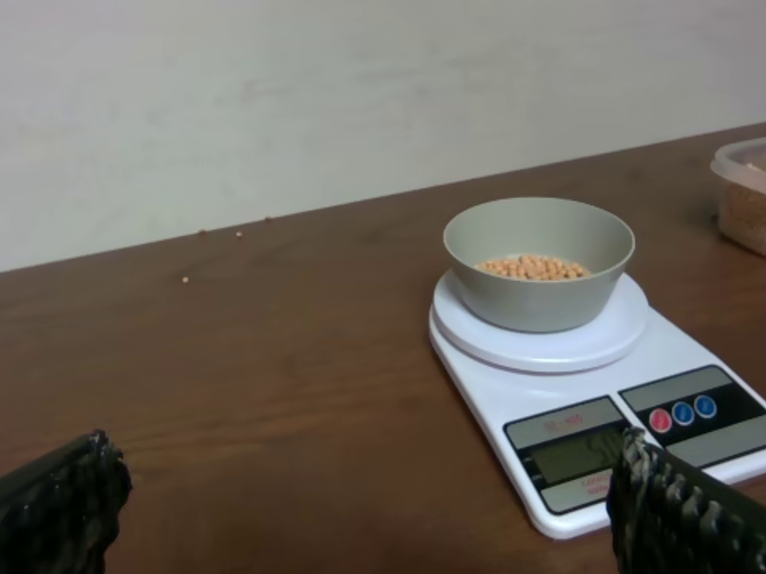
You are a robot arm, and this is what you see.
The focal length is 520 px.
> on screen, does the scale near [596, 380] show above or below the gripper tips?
The scale near [596, 380] appears above the gripper tips in the photo.
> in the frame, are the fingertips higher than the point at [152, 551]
Yes.
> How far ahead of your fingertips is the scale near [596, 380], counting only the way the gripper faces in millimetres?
179 millimeters along the approach axis.
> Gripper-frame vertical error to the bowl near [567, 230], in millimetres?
For the arm to point straight at the bowl near [567, 230], its up/down shift in the tool frame is 55 millimeters down.
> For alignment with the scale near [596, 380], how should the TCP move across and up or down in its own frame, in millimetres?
To line the gripper up with the scale near [596, 380] in its own frame, it should move 133 millimeters to the right and 111 millimeters down.
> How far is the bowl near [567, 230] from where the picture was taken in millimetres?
Looks like 375 millimeters.
